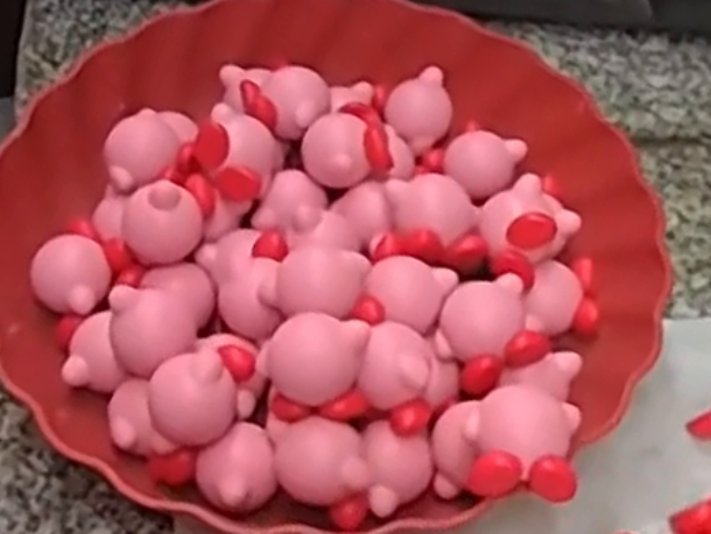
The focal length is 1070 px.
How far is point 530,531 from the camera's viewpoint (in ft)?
1.215

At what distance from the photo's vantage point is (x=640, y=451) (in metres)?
0.398

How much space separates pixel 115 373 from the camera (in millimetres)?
375

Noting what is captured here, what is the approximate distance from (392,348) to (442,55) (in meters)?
0.165

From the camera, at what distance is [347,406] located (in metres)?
0.349

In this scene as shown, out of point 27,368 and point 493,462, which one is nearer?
point 493,462

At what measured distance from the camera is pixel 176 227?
1.268ft

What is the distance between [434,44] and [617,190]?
105 mm

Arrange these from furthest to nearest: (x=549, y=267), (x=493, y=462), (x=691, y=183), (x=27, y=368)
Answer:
1. (x=691, y=183)
2. (x=549, y=267)
3. (x=27, y=368)
4. (x=493, y=462)

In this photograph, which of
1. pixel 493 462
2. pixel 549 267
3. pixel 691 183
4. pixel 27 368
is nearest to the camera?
pixel 493 462

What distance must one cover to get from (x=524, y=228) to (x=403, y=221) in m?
0.045

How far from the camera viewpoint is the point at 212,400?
0.344 meters

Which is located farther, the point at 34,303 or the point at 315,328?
the point at 34,303

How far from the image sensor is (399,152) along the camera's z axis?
0.452 m

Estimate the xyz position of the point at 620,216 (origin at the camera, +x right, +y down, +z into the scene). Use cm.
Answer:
(10.2, -1.9, 41.5)

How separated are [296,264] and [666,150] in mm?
217

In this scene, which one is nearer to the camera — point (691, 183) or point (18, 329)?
point (18, 329)

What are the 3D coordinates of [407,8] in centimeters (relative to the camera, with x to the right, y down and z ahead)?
(2.2, -11.1, 46.1)

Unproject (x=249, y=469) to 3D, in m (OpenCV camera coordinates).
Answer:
(-0.035, 0.066, 0.346)

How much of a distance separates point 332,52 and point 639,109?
0.488 feet

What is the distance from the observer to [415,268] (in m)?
0.380

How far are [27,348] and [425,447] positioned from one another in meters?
0.142

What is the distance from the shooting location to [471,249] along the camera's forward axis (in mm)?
396
